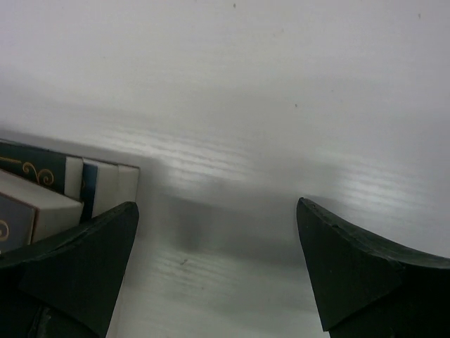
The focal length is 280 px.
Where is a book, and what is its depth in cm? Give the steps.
Location: (55, 170)
Edges: (36, 182), (44, 149)
Size in pixels = √((44 - 36)² + (182 - 149)²) = 34 px
Actual size ≈ 1.5 cm
Depth = focal length · actual size / size in pixels = 280 · 1.5 / 34 = 12.4 cm
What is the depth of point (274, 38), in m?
0.152
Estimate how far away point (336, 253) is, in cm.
9.7
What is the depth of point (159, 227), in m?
0.170
